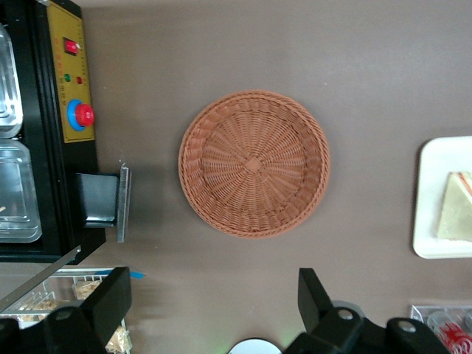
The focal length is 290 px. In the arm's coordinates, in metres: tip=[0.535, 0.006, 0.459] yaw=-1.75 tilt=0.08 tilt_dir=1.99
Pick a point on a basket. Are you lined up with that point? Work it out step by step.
Basket: pixel (254, 154)
Going straight down, the gripper lands at: (244, 161)
Offset right in the picture ≈ 0.022 m
Offset up in the picture ≈ 0.015 m
Picture right, in the arm's axes = (cos(yaw), sin(yaw)) = (cos(-1.75), sin(-1.75)) = (-0.178, -0.984)
Picture up, in the arm's axes = (-sin(yaw), cos(yaw)) = (0.984, -0.178)
Move = offset right · picture right + offset up · picture up = 0.022 · (-0.178, -0.984) + 0.015 · (0.984, -0.178) = (0.011, -0.024) m
Goal = tip + move = (0.535, 0.006) + (0.011, -0.024) = (0.546, -0.018) m
Distance to move = √(0.011² + (-0.024)²) = 0.026 m
Lined up (within 0.02 m)? 0.026 ≥ 0.02, so no
